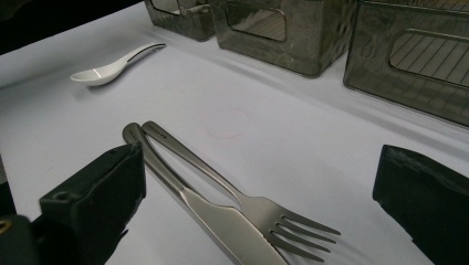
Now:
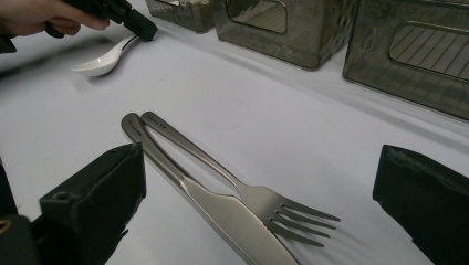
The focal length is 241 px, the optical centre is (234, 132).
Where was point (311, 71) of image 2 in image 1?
[312, 78]
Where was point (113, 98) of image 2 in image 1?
[114, 108]
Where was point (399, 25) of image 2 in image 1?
[399, 33]
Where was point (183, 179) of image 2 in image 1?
[183, 190]
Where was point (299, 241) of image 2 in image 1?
[300, 255]
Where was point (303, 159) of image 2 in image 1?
[304, 169]
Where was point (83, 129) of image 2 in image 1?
[85, 139]
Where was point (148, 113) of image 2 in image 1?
[149, 122]
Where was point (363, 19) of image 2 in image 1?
[362, 27]
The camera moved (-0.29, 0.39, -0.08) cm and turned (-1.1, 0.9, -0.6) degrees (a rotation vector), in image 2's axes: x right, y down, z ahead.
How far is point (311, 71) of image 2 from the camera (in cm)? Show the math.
Same point in image 1: (312, 78)
Lens distortion: small
Corrected for the turn = (312, 78) rotated by (1.1, -0.9, 0.6) degrees = (309, 74)
Disparity in y = 74 - 71 = 3 px, too small to triangulate
Depth by eye: about 24.2 cm
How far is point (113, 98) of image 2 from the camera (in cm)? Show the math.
Same point in image 1: (114, 108)
Lens distortion: small
Corrected for the turn = (114, 108) rotated by (1.1, -0.9, 0.6) degrees = (109, 102)
Disparity in x = 109 - 113 = -4 px, too small to triangulate
Depth by eye: about 26.3 cm
